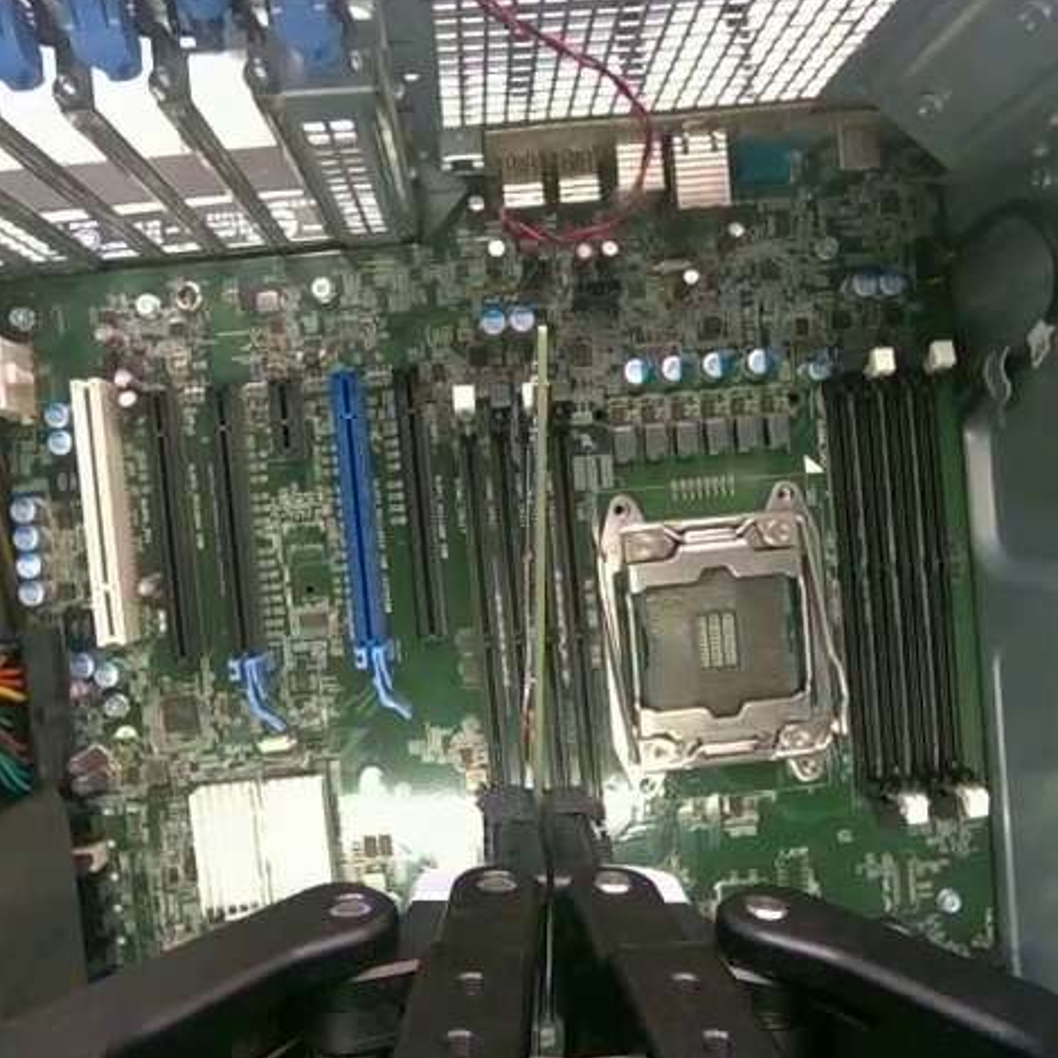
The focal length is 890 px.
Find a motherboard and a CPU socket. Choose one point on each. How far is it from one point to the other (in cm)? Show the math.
Motherboard: at (284, 469), depth ≈ 29.9 cm
CPU socket: at (723, 667), depth ≈ 30.1 cm
Gap in the image plane ≈ 16.3 cm
Depth gap = 30.1 − 29.9 = 0.2 cm
Distance = √(gap in the image plane² + depth gap²) = √(16.3² + 0.2²) = 16.3 cm
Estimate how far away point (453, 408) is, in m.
0.28
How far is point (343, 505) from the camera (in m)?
0.30
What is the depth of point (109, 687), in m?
0.30
